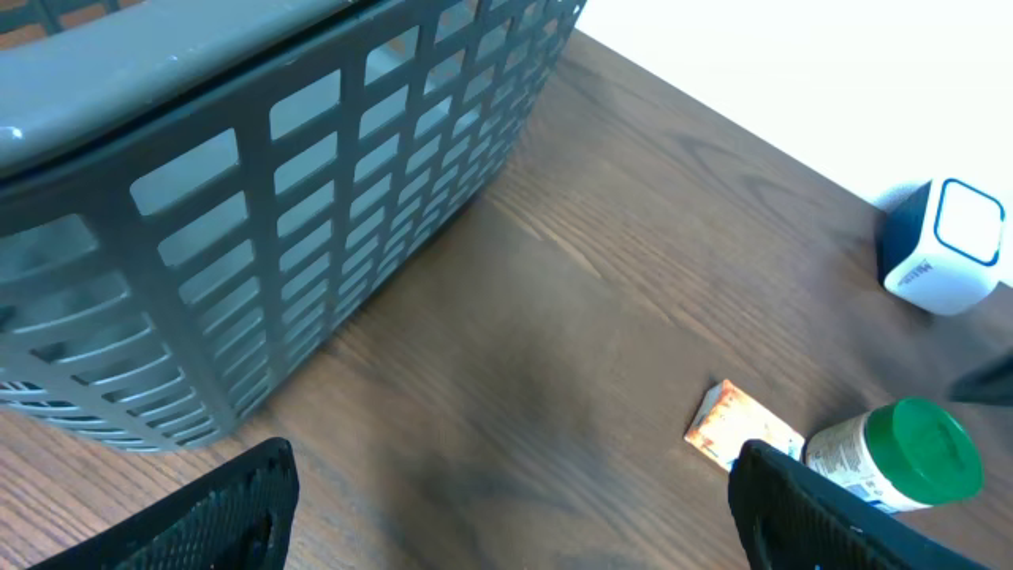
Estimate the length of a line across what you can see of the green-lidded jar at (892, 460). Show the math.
Physical size ≈ 6.6 cm
Edges: (880, 409), (904, 511)
Apparent size = √((904 − 880)² + (511 − 409)²) = 105 px
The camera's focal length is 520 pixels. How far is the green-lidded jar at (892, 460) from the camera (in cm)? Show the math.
Distance from the camera = focal length × physical size / apparent size = 520 × 6.6 / 105 = 32.7 cm
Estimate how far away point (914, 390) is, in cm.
47.1
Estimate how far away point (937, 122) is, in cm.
52.6
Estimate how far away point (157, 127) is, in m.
0.08
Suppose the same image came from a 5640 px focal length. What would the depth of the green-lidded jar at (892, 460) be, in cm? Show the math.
Distance from the camera = focal length × physical size / apparent size = 5640 × 6.6 / 105 = 354.5 cm
